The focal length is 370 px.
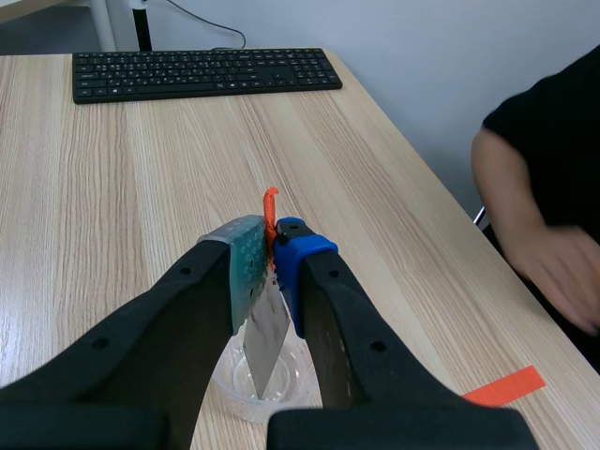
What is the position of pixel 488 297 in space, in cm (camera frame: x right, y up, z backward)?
(20.1, -8.2, -40.1)

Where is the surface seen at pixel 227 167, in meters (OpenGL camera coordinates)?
(-0.101, 0.071, -0.471)

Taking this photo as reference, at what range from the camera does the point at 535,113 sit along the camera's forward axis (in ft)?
1.45

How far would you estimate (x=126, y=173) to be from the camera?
0.44m

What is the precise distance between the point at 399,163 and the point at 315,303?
47.2 cm

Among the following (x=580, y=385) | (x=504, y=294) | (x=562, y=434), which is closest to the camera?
(x=562, y=434)

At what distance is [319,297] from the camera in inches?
3.33

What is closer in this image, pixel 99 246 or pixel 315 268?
pixel 315 268

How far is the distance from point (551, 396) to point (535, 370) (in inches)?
0.94

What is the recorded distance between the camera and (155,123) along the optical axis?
19.92 inches

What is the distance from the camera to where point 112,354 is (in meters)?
0.06

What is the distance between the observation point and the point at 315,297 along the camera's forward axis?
88mm

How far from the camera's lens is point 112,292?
1.121 feet

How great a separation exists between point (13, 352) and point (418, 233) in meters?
0.42

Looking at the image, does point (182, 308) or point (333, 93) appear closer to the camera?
point (182, 308)

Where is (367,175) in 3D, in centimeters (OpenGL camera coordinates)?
(8.4, 6.4, -50.1)

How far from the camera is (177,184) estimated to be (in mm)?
440

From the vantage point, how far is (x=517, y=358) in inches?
14.14

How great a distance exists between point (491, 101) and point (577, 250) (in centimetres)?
41.2

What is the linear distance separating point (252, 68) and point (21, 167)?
36.5 centimetres

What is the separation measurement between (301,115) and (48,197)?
35.2 cm

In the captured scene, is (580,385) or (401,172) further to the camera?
(401,172)

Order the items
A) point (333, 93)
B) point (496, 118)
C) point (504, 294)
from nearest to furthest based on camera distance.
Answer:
point (504, 294)
point (496, 118)
point (333, 93)
